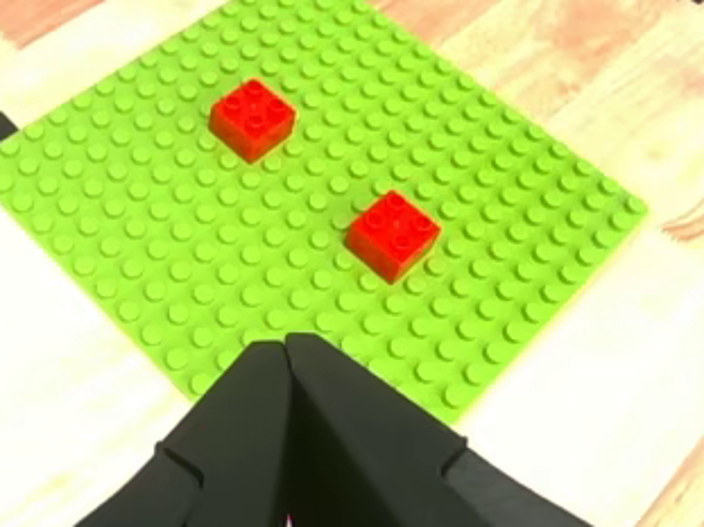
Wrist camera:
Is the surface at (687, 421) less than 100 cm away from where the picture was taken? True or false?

true

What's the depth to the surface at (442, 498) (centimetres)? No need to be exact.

about 7 cm

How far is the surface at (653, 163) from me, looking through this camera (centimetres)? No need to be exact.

about 52 cm

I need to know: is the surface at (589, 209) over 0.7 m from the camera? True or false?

false

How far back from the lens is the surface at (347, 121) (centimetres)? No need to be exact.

about 49 cm

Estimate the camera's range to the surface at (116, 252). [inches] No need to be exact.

about 16 in

